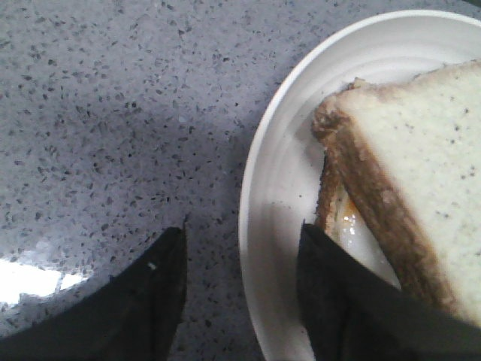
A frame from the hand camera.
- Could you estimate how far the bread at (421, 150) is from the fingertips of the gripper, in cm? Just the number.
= 7.6
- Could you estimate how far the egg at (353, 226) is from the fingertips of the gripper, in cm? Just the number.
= 5.2
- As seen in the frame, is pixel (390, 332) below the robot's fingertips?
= yes
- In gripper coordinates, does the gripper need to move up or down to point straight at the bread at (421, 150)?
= up
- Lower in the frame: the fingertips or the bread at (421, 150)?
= the fingertips
